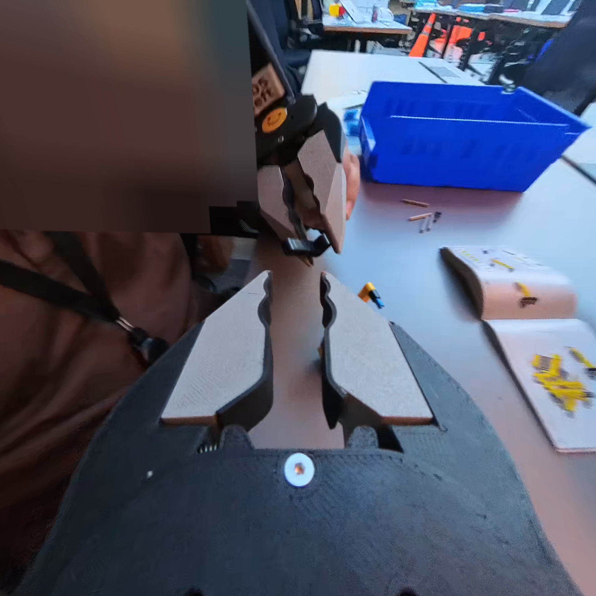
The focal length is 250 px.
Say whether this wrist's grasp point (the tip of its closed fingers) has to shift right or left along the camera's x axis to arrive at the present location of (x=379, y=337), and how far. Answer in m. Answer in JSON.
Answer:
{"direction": "right", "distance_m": 0.029}

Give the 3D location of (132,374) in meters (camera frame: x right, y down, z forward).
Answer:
(-0.166, 0.077, 0.251)

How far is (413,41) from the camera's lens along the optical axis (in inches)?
175.75

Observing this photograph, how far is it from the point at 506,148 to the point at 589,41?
1.395 metres

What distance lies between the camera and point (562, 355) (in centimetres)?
23.6

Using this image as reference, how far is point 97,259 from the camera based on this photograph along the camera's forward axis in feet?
0.776

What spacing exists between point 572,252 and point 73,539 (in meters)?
0.513

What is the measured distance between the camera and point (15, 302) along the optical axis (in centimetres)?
18.3

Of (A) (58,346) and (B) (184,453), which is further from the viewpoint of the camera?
(A) (58,346)

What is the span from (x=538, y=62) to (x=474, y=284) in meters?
1.794

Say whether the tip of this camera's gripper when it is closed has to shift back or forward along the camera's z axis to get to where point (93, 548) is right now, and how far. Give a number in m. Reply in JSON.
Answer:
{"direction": "back", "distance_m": 0.113}

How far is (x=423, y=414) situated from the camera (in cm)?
6.4

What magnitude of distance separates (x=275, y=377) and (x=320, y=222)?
15.6 centimetres

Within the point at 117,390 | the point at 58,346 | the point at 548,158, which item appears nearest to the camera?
the point at 58,346

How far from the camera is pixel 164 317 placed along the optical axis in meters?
0.287

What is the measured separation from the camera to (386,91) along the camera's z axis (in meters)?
0.488

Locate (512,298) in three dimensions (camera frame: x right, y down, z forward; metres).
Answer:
(0.223, 0.000, 0.259)

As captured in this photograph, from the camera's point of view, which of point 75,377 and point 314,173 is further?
point 75,377

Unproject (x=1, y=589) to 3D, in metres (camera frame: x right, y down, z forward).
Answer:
(-0.283, 0.278, 0.238)

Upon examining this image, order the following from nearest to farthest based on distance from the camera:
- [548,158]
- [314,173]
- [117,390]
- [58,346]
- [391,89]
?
[314,173] < [58,346] < [117,390] < [548,158] < [391,89]

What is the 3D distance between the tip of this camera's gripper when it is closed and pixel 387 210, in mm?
299

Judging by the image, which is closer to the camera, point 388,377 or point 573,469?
point 388,377

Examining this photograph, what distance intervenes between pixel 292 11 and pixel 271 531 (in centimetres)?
420.8

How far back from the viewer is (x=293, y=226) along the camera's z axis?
6.75 inches

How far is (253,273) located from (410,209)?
0.271 m

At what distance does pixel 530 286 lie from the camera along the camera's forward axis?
26.3cm

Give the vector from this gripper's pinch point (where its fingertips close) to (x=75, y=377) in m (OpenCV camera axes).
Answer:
(-0.192, 0.083, 0.064)
